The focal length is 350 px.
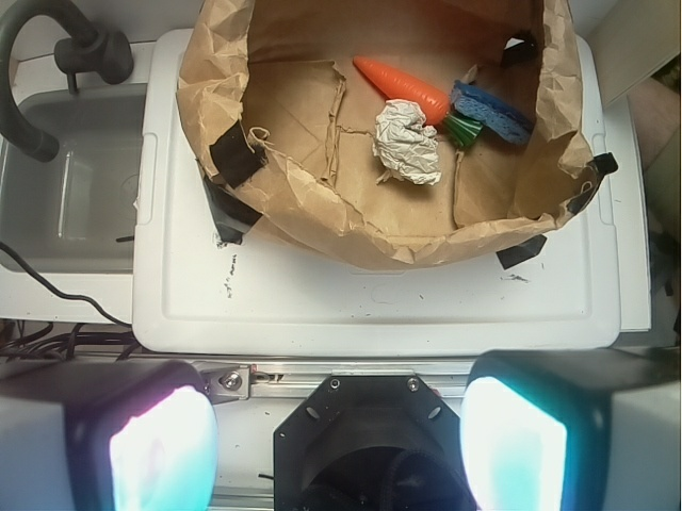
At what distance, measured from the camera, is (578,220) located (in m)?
0.283

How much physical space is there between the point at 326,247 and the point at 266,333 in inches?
4.95

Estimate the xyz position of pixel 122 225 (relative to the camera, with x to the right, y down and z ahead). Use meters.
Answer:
(-0.220, -0.039, 0.374)

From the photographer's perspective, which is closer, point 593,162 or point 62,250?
point 593,162

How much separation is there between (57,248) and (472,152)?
0.433m

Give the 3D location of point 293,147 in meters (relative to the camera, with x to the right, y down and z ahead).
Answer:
(-0.026, -0.096, 0.296)

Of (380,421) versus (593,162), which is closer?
(593,162)

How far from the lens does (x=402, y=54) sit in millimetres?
298

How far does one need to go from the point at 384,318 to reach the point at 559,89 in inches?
7.50

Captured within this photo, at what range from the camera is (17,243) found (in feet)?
1.107

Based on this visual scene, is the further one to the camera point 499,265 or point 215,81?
point 499,265

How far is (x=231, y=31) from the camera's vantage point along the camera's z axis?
0.198m

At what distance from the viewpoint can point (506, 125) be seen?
0.874 feet

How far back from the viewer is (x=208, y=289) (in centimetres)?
28.8

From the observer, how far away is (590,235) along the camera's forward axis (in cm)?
28.1

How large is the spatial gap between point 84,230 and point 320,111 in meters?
0.286

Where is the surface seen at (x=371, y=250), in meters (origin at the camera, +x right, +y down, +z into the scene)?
(0.023, -0.005, 0.175)

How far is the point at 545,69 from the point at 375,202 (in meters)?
0.146

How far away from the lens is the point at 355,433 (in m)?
0.208

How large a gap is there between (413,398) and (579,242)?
0.191 m

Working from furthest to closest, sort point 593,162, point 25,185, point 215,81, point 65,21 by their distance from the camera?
point 25,185, point 65,21, point 215,81, point 593,162

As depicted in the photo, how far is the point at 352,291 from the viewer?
0.283m

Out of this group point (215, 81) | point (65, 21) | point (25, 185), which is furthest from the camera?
point (25, 185)
